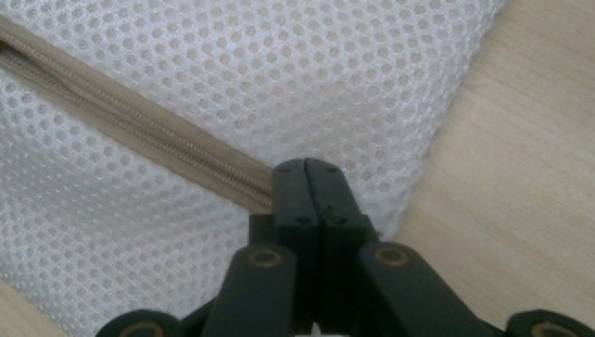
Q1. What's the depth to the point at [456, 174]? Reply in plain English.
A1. The range from the camera to the point at [456, 174] is 115 millimeters.

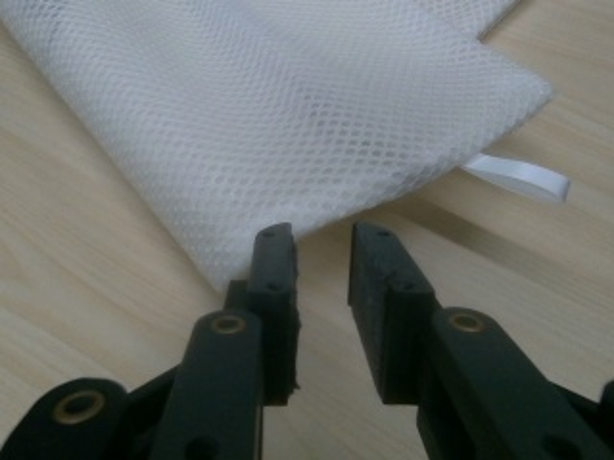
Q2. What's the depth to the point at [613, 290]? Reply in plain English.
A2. The range from the camera to the point at [613, 290] is 173 millimeters.

